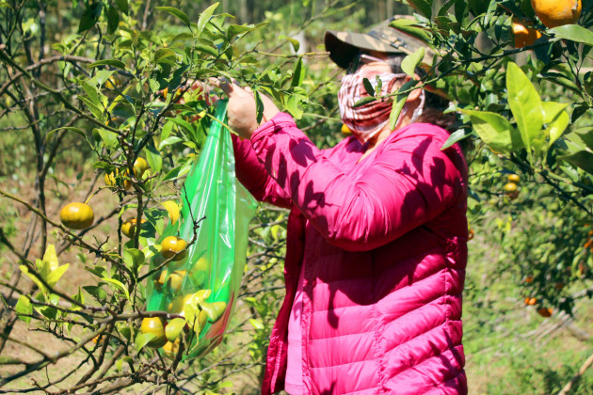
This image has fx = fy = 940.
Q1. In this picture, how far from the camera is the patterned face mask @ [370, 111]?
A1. 1.77 metres

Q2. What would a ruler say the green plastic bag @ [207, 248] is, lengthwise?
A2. 0.48 metres

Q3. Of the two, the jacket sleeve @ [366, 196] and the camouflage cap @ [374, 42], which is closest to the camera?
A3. the jacket sleeve

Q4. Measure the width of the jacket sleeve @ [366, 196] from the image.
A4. 0.20 metres

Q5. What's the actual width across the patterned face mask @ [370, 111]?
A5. 0.14 metres

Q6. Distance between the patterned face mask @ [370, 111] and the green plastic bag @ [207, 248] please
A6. 0.40 metres

